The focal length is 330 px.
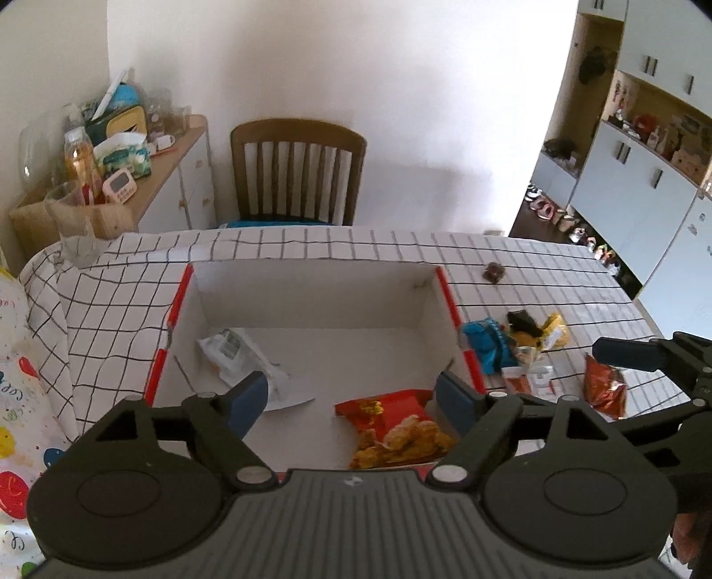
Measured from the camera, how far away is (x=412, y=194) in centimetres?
119.5

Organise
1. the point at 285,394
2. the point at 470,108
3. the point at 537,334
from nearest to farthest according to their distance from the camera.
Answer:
the point at 285,394 < the point at 537,334 < the point at 470,108

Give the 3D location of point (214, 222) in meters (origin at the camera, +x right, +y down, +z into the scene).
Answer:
(-0.472, -0.256, 1.057)

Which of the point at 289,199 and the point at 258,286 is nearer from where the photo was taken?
the point at 258,286

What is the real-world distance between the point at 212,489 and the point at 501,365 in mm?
382

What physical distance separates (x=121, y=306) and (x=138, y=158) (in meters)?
0.38

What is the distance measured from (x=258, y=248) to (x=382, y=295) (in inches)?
9.04

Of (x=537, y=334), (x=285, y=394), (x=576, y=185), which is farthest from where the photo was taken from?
(x=576, y=185)

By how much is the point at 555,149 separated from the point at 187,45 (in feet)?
9.23

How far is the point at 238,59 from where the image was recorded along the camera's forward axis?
76.4cm

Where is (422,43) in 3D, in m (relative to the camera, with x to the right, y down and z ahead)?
(0.214, -0.776, 0.792)

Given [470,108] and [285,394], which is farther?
[470,108]

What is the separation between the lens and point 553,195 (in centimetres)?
234.9

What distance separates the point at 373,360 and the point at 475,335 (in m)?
0.13

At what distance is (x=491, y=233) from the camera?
137.4cm

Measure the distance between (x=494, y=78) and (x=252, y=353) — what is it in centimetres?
113.1

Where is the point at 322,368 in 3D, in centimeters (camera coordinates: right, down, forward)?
(-3.3, 7.9, 36.0)

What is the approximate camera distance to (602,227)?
73.73 inches

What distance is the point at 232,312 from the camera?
0.36m

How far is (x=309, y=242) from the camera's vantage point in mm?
517

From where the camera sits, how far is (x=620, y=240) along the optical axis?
67.46 inches

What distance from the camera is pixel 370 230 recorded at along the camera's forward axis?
0.56 meters
